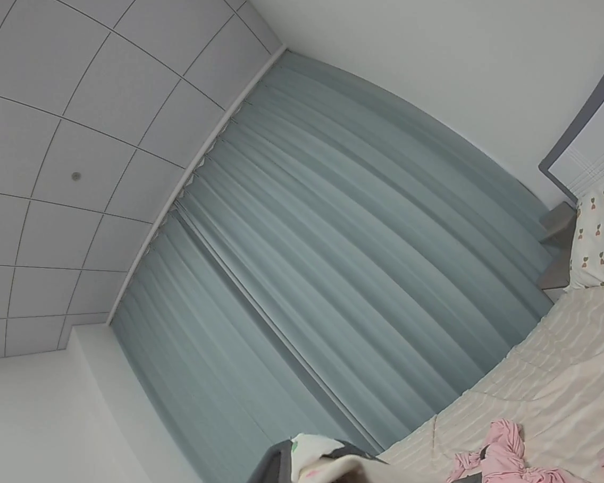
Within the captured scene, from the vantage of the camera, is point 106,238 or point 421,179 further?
point 106,238

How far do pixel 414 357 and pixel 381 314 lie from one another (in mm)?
314

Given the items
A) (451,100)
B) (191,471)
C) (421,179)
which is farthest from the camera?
(191,471)

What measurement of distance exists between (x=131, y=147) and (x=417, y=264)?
6.887ft

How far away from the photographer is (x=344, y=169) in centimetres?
177.7

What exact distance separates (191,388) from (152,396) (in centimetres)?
62.4

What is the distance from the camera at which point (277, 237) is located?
1888 millimetres

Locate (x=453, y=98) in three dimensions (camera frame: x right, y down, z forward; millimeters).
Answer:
(763, -756, 1272)

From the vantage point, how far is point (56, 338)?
2.15m

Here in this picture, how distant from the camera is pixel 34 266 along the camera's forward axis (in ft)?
5.43

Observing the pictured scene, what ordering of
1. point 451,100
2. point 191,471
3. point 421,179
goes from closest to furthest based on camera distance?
1. point 451,100
2. point 421,179
3. point 191,471

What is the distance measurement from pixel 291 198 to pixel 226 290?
0.82 metres

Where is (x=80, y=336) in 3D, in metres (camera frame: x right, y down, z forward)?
(-2.309, 0.878, 2.217)

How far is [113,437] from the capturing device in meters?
1.74

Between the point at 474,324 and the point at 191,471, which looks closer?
the point at 474,324

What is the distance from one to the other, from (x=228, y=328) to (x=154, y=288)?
965 mm

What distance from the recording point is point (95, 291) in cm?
229.5

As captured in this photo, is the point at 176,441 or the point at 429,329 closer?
the point at 429,329

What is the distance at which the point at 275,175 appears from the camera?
78.08 inches

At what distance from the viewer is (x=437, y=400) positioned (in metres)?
1.29

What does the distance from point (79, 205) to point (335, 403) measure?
232.5 centimetres

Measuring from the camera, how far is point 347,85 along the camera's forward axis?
1.87 m

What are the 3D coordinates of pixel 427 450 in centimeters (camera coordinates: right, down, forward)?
(48.9, 75.3, 78.9)
